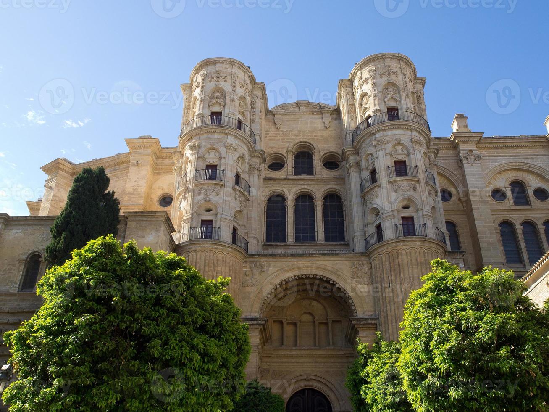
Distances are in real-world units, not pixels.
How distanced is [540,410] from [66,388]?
10.8 metres

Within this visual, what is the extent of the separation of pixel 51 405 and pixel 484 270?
1142 cm

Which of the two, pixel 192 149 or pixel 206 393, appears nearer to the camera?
pixel 206 393

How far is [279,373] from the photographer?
915 inches

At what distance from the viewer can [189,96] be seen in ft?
97.0

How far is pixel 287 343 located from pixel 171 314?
12.3m

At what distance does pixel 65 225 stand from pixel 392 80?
17859 mm

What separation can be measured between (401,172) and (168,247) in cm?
1164

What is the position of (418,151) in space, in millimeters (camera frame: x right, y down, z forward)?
(7124, -2718, 24797)

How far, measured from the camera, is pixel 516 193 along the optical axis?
29156mm

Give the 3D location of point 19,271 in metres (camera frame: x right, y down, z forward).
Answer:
(-10.28, 2.63, 20.12)

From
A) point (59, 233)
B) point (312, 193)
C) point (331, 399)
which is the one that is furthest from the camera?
point (312, 193)

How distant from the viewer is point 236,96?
88.6ft

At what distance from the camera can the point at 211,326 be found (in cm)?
1363

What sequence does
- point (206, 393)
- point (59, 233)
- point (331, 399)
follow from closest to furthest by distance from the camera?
point (206, 393) < point (59, 233) < point (331, 399)

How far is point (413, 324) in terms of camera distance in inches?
543

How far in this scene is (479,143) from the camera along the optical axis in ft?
98.5

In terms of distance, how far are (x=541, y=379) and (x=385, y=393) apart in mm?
5021

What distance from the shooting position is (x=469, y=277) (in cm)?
1370

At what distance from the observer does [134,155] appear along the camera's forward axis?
29750 mm

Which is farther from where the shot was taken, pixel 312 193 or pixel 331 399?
pixel 312 193

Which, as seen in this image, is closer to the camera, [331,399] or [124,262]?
[124,262]

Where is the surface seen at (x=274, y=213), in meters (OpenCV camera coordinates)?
(-0.02, 0.42, 27.05)
